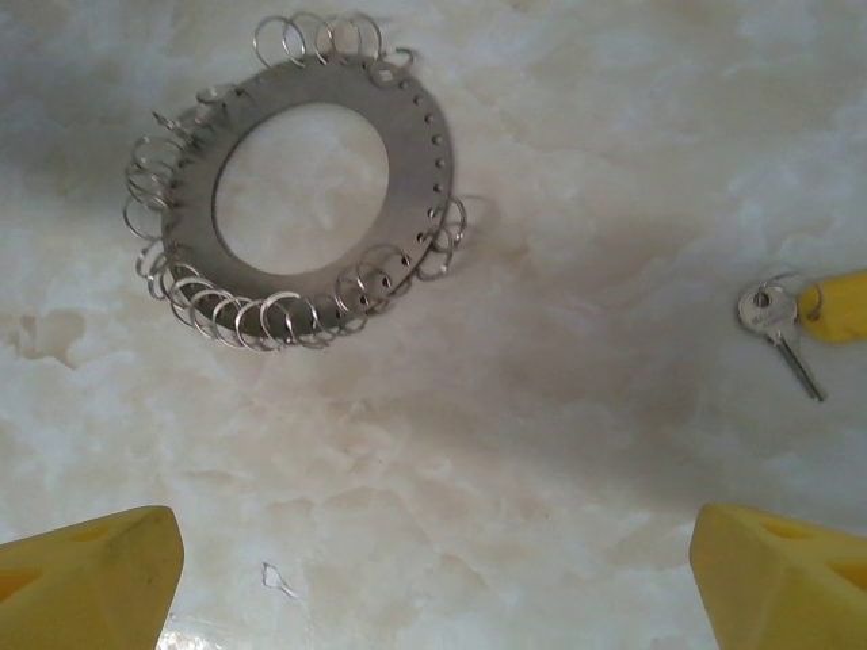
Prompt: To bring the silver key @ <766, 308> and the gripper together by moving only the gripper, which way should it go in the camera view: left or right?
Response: right

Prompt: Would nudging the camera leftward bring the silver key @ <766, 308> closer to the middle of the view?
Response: no

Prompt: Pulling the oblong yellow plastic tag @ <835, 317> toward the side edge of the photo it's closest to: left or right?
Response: right

